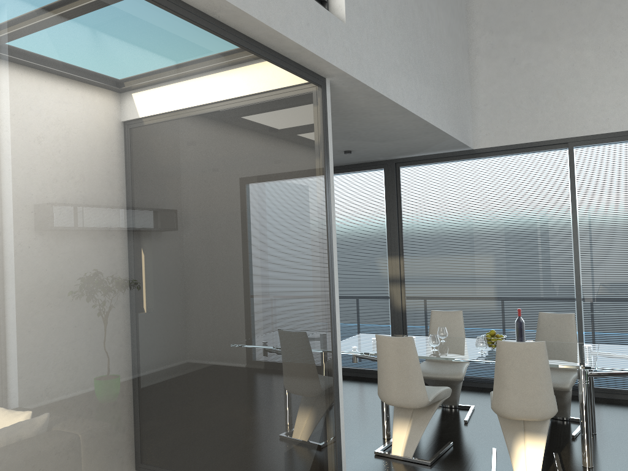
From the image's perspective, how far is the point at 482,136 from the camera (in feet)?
20.2

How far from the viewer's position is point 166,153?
2.13 metres

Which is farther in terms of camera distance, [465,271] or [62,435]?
[465,271]

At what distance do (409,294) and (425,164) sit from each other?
158 centimetres

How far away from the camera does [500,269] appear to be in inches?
239

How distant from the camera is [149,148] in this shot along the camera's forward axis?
2.06 metres

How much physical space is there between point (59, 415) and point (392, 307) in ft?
17.4

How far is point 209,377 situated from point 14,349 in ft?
2.90

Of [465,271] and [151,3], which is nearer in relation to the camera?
[151,3]

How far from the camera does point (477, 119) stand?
6.17 meters

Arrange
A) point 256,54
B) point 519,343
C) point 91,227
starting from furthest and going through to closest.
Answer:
point 519,343 > point 256,54 > point 91,227

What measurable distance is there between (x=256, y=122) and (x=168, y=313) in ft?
3.52

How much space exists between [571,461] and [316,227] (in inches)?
106

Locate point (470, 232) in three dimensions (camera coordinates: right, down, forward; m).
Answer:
(1.79, -0.04, 6.22)

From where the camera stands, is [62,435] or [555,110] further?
[555,110]

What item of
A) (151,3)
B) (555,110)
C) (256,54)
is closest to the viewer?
(151,3)

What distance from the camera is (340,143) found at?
5.52m

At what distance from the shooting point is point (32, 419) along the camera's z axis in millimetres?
1600

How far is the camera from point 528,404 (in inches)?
148

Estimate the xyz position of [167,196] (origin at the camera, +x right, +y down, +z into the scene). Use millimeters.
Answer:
(-574, -152, 2124)

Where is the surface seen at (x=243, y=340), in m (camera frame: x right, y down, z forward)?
(-0.32, 0.48, 2.51)

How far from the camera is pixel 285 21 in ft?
8.77

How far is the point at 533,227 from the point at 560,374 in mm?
1797
